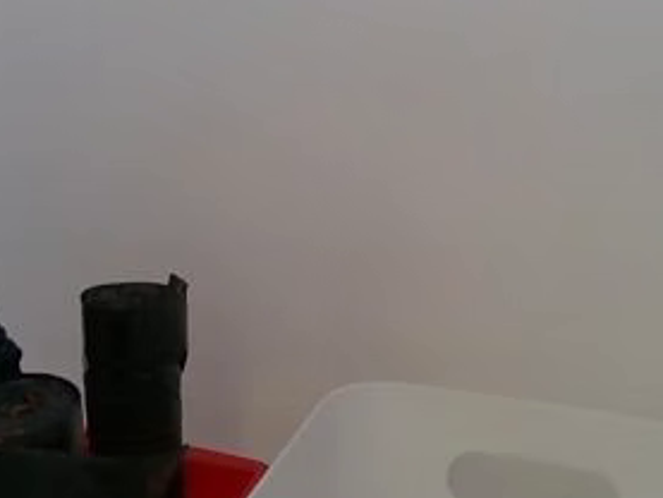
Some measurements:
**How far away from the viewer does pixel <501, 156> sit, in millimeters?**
approx. 485 millimeters

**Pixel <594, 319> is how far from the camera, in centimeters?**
approx. 50.0 centimeters

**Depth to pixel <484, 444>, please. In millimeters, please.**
approx. 450 millimeters

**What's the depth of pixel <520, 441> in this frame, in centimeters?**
approx. 44.5 centimeters

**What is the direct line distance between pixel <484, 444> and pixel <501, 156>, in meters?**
approx. 0.145 meters

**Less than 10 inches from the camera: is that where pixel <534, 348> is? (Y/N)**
N

